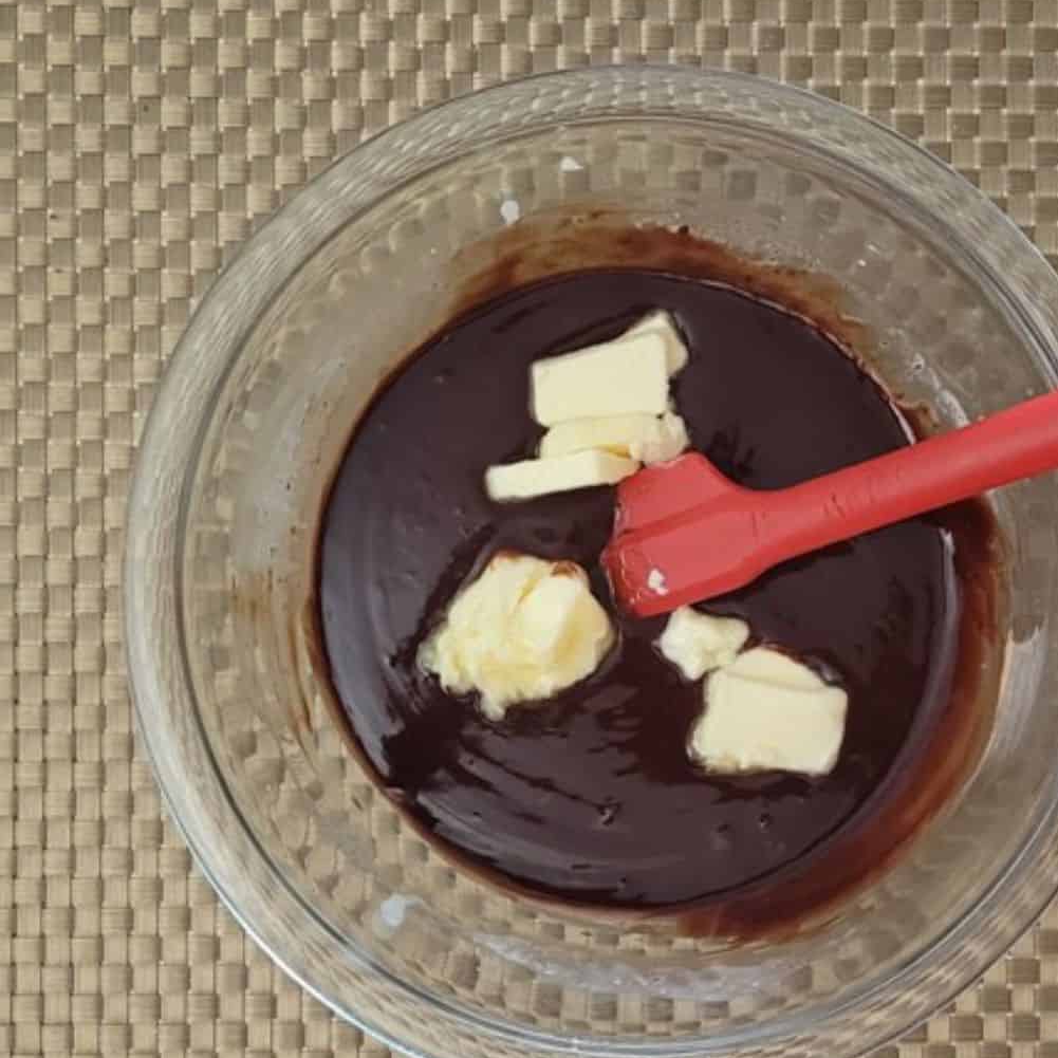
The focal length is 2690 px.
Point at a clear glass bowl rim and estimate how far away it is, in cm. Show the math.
Pixel: (161, 702)
Edge pixels: (245, 245), (876, 1044)
Apparent size = sqrt((876 - 245)^2 + (1044 - 245)^2) = 1018 px
Actual size ≈ 22.4 cm
Depth = focal length * actual size / apparent size = 2690 * 22.4 / 1018 = 59.2 cm
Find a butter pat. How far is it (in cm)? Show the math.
Pixel: (519, 634)
Edge pixels: (423, 669), (597, 600)
Apparent size = sqrt((597 - 423)^2 + (669 - 600)^2) = 187 px
Actual size ≈ 4.2 cm
Depth = focal length * actual size / apparent size = 2690 * 4.2 / 187 = 60.4 cm
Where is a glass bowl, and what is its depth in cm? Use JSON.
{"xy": [285, 721], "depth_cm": 62.0}
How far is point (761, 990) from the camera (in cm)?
61.2
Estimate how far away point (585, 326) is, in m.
0.611
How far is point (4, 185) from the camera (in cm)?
63.7
